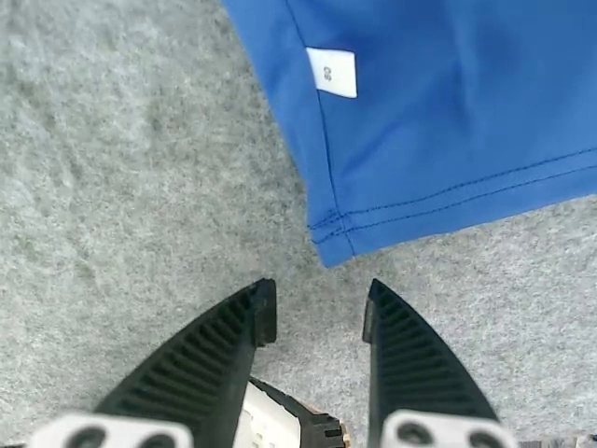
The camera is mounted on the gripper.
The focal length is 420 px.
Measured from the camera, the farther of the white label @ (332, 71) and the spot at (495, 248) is the spot at (495, 248).
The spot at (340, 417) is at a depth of 255 mm.
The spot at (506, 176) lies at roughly 156 mm from the camera.
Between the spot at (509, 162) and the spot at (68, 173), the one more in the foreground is the spot at (509, 162).
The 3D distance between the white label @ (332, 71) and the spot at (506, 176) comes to 76 mm.
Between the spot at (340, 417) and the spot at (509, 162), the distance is 179 mm.
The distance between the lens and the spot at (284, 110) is 146 mm.
